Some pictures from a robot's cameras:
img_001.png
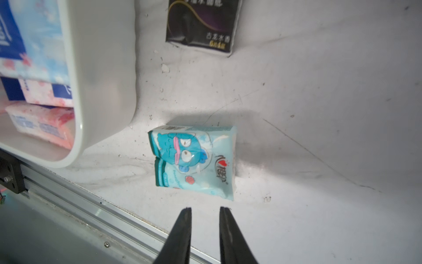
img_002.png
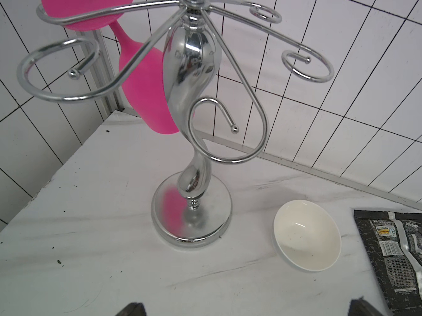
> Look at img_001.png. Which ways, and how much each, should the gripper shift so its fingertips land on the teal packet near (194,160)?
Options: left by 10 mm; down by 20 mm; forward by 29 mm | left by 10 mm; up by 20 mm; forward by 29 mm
left by 10 mm; up by 20 mm; forward by 29 mm
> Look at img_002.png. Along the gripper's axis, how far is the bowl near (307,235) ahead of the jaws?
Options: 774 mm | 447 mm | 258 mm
258 mm
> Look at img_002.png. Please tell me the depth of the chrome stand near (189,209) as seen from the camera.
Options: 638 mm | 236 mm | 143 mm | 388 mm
388 mm
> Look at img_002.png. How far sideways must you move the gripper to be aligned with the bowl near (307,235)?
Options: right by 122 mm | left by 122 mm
right by 122 mm
